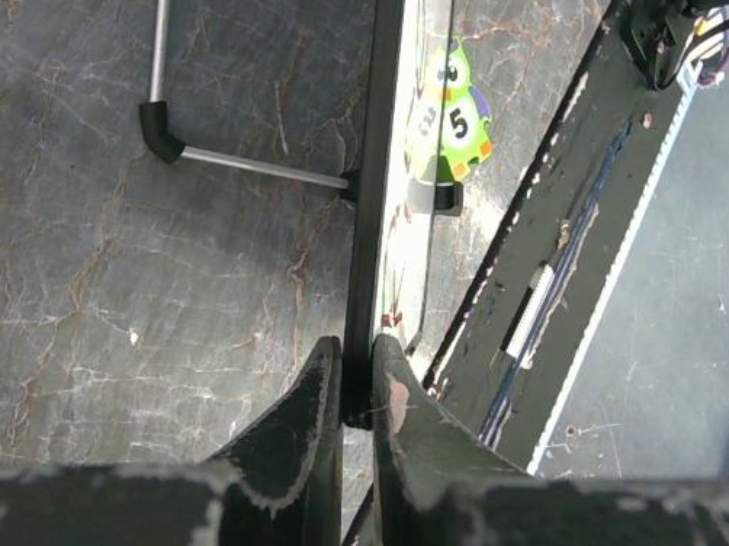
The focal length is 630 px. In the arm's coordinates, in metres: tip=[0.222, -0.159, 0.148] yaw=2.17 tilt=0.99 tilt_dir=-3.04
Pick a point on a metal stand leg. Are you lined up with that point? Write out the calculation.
Metal stand leg: at (164, 145)
Spot straight below the gripper: (159, 301)
Offset right in the image ≈ 0.002 m
Offset up in the image ≈ 0.065 m
Image right, in the arm's axes = (cos(yaw), sin(yaw)) = (cos(2.17), sin(2.17)) = (-0.564, 0.826)
Image up, in the arm's axes = (-sin(yaw), cos(yaw)) = (-0.826, -0.564)
Move = offset right · image right + offset up · image up = 0.002 · (-0.564, 0.826) + 0.065 · (-0.826, -0.564) = (-0.055, -0.035) m
Target = tip + move = (0.222, -0.159) + (-0.055, -0.035) = (0.167, -0.194) m
Distance to move = √((-0.055)² + (-0.035)²) = 0.065 m
Lined up (within 0.02 m)? 0.065 ≥ 0.02, so no
